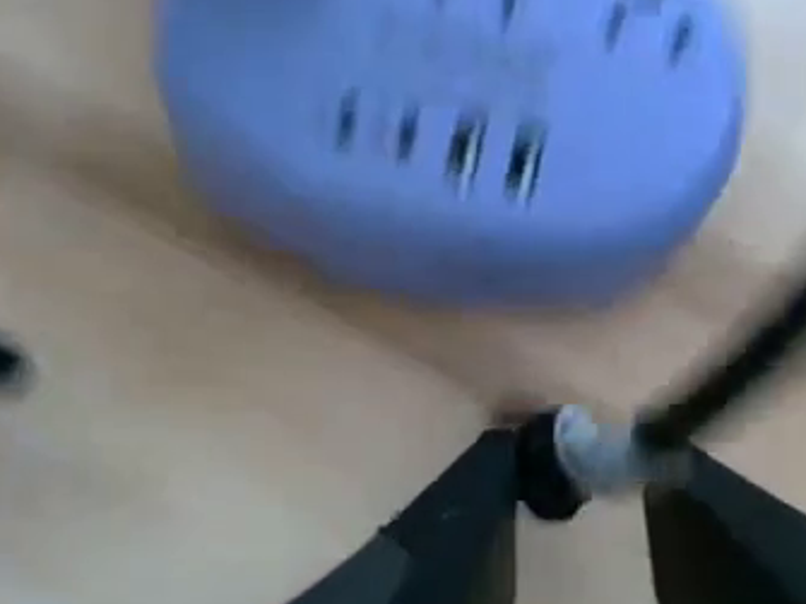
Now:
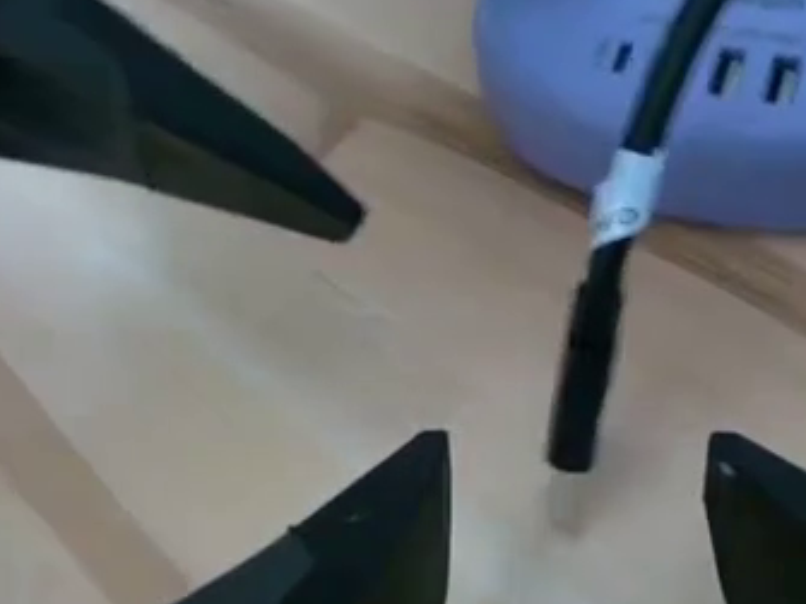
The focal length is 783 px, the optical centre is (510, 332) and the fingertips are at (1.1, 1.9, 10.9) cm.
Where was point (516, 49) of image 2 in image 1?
[219, 99]
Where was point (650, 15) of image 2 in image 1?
[378, 63]
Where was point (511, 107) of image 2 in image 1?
[213, 167]
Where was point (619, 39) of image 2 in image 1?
[344, 89]
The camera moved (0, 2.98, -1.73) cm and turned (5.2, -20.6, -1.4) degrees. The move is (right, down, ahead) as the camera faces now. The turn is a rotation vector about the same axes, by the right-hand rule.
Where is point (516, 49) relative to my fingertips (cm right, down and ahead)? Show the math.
In image 1: (219, 99)
Lens distortion: small
With the camera's turn undone = (219, 99) rotated by (-5.2, 20.6, 1.4) degrees = (520, 184)
Shift in y = 184 - 49 = 135 px
Pixels from centre = 184 - 332 = -148 px
Depth = (focal length * move down - pixels from centre * move ahead) / shift = (783 * 2.98 - (-148) * (-1.73)) / 135 = (2333.34 - 256.04) / 135 = 2077.3 / 135 = 15.4 cm
Right of the camera = (x - centre x) * depth / focal length = (516 - 510) * 15.4 / 783 = 0.1 cm
Down from the camera = (y - centre y) * depth / focal length = (49 - 332) * 15.4 / 783 = -5.6 cm
Offset = (right, down, depth) - fingertips = (0.1, -5.6, 15.4) - (1.1, 1.9, 10.9) = (-1.0, -7.5, 4.5) cm
Between the fingers? no
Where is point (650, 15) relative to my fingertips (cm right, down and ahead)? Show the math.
In image 1: (378, 63)
Lens distortion: small
With the camera's turn undone = (378, 63) rotated by (-5.2, 20.6, 1.4) degrees = (668, 140)
Shift in y = 140 - 15 = 125 px
Pixels from centre = 140 - 332 = -192 px
Depth = (focal length * move down - pixels from centre * move ahead) / shift = (783 * 2.98 - (-192) * (-1.73)) / 125 = (2333.34 - 332.16) / 125 = 2001.18 / 125 = 16.0 cm
Right of the camera = (x - centre x) * depth / focal length = (650 - 510) * 16.0 / 783 = 2.9 cm
Down from the camera = (y - centre y) * depth / focal length = (15 - 332) * 16.0 / 783 = -6.5 cm
Offset = (right, down, depth) - fingertips = (2.9, -6.5, 16.0) - (1.1, 1.9, 10.9) = (1.8, -8.4, 5.1) cm
Between the fingers? no
